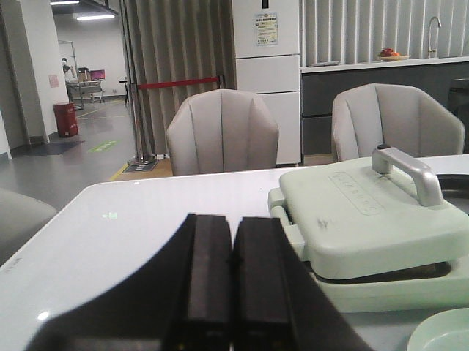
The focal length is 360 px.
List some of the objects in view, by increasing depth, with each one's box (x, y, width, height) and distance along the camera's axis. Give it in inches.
- light green electric griddle: [269, 146, 200, 166], 14.4 in
- beige chair: [0, 189, 56, 76], 28.1 in
- beige chair: [332, 83, 132, 78], 55.0 in
- beige chair: [167, 89, 111, 87], 65.5 in

